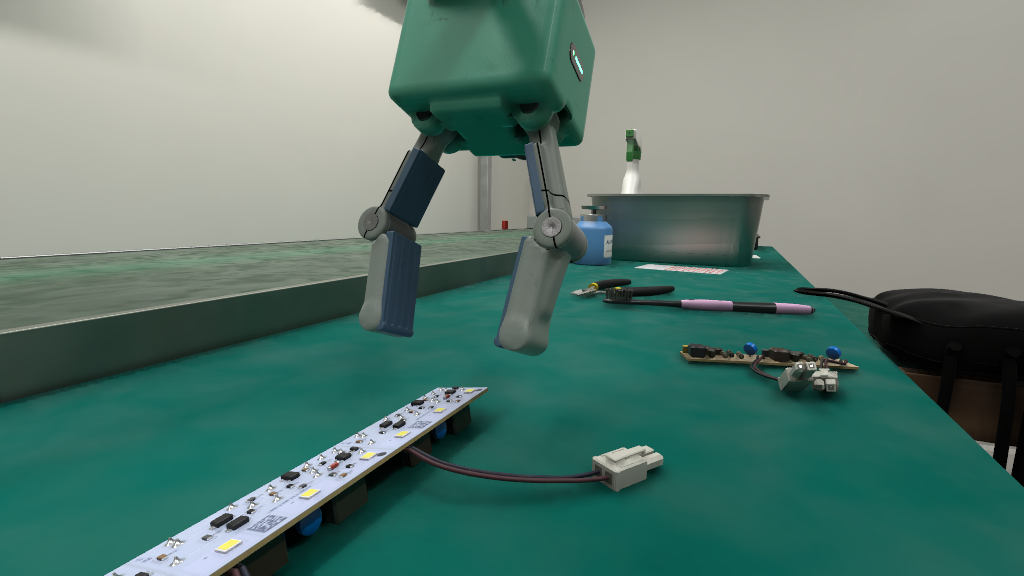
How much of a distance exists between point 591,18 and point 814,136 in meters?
0.955

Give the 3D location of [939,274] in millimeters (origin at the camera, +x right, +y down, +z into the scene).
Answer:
(1414, -45, 1671)

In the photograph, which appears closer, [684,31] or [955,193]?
[955,193]

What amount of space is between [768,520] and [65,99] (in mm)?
941

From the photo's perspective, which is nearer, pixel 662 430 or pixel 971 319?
pixel 662 430

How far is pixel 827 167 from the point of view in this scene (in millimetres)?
1761

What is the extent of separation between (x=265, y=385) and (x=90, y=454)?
0.075 meters

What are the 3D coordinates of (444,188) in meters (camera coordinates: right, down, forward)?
(-0.213, -0.315, 1.598)

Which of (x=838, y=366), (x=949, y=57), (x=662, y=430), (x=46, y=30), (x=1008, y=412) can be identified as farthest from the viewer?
(x=949, y=57)

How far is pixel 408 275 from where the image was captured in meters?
0.217

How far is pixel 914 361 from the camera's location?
20.30 inches

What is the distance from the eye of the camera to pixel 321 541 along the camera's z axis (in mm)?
130

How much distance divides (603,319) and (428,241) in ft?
1.916

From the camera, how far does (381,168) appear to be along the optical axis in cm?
131.3

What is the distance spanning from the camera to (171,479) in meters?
0.158

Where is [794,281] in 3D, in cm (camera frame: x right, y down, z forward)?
(37.7, -0.9, 67.3)

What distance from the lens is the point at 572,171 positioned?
2.133m

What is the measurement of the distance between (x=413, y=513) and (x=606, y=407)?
0.351 feet

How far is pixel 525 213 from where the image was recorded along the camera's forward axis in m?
2.214

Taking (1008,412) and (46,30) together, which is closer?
(1008,412)

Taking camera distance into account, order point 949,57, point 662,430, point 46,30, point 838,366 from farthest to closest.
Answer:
point 949,57 → point 46,30 → point 838,366 → point 662,430

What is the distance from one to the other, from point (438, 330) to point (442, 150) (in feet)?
0.539

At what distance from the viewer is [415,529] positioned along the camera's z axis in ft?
0.444
